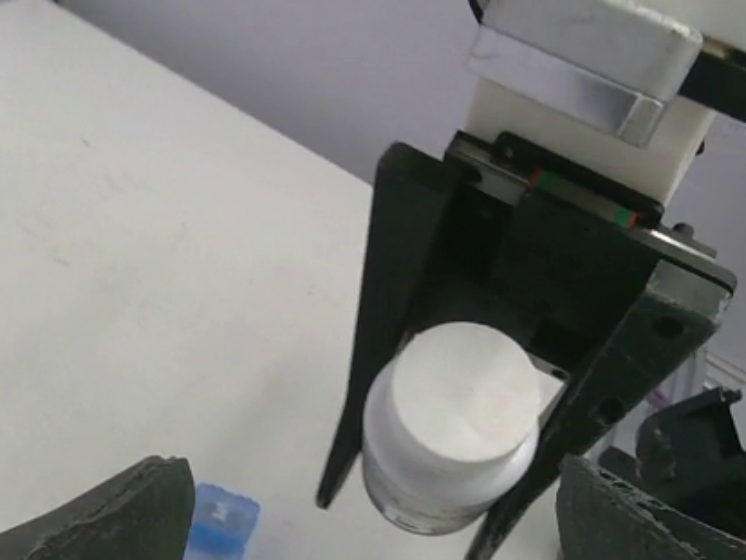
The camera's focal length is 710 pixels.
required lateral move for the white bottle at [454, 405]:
right
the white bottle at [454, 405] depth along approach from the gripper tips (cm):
3.1
